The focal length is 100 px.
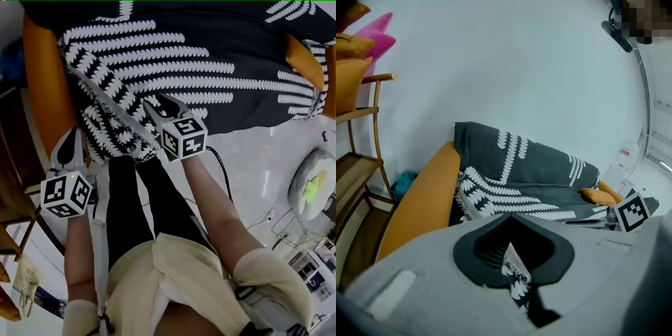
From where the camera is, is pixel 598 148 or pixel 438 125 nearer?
pixel 438 125

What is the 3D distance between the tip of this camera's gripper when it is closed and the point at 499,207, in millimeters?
332

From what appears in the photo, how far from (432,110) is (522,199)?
64.8 centimetres

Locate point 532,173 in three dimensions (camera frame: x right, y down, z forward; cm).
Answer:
(17.1, 3.4, 59.1)

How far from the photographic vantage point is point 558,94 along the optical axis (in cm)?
46.9

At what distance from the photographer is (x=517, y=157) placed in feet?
1.746

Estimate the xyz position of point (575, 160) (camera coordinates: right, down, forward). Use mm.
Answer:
(601, -57, 724)

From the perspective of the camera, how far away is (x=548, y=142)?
61.8 centimetres

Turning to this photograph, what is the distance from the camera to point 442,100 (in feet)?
1.228

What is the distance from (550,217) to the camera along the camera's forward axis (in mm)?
416

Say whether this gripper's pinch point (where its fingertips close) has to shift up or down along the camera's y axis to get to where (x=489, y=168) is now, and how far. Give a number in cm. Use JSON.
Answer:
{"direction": "up", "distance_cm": 5.0}

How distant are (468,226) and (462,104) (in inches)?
20.20

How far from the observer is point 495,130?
1.553 ft

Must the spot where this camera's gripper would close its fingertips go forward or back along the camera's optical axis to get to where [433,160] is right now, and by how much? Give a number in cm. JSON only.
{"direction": "forward", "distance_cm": 17.5}

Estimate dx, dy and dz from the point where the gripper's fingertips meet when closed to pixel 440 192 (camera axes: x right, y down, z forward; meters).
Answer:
(-0.161, 0.006, 0.096)

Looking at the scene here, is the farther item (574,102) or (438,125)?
(574,102)

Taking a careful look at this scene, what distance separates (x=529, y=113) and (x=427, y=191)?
0.567 metres

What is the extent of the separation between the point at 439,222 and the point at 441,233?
134 millimetres

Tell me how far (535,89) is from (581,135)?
0.545 m

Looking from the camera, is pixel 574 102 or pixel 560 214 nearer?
pixel 560 214

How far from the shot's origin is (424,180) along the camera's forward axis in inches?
7.99

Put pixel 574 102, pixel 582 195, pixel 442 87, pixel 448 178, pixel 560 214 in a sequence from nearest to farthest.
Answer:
pixel 448 178 < pixel 442 87 < pixel 560 214 < pixel 574 102 < pixel 582 195

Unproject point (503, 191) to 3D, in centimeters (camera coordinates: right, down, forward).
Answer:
(-0.2, 13.1, 53.1)

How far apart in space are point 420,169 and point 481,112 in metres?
0.483

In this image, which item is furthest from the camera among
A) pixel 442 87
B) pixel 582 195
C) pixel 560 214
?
pixel 582 195

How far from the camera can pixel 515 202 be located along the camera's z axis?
472 mm

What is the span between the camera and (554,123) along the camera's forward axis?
0.561m
